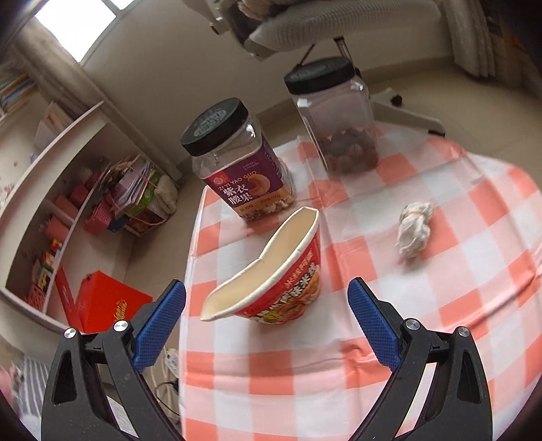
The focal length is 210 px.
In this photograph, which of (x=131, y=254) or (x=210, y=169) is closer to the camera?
(x=210, y=169)

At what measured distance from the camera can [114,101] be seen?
77.9cm

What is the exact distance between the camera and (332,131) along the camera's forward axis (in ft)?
0.79

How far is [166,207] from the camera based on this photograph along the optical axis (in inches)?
41.53

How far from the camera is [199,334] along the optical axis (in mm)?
269

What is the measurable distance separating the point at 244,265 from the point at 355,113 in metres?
0.26

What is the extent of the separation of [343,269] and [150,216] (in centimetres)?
112.4

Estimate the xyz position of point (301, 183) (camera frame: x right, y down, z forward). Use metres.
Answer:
(0.056, -0.067, 0.329)

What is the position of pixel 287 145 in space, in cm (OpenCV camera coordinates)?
(4.1, -16.1, 40.4)

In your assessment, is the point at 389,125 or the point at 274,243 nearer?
the point at 274,243

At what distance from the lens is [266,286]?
159 millimetres

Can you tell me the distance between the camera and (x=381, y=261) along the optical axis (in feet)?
0.68

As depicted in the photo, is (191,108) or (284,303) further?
(191,108)

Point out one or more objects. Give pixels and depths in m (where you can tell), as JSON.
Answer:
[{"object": "tabletop", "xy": [440, 305]}, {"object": "crushed noodle cup", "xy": [271, 275], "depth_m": 0.164}]

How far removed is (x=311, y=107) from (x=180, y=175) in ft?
3.68

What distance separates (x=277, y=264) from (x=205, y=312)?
8.9cm

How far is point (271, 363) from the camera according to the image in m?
0.20

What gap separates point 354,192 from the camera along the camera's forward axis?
27.0 centimetres
